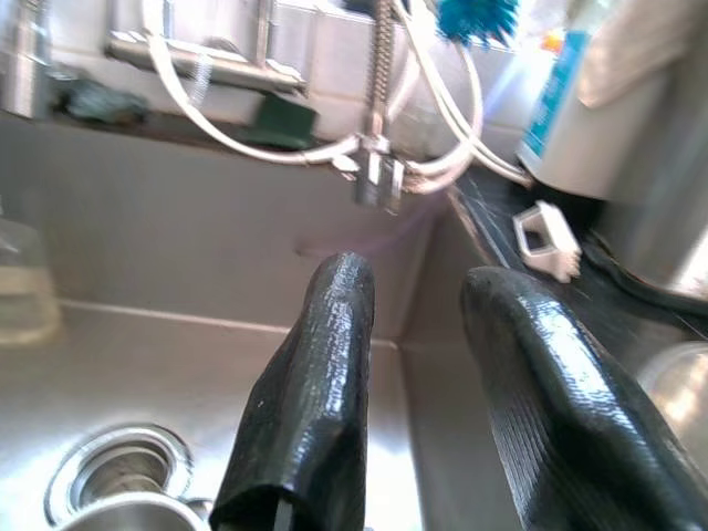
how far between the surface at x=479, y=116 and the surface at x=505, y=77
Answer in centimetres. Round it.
About 12cm, straight-line.
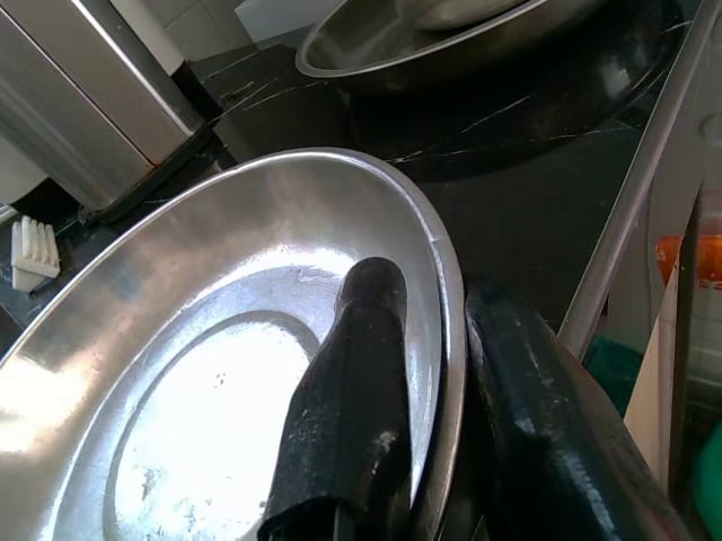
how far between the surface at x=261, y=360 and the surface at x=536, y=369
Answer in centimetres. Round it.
About 11cm, straight-line.
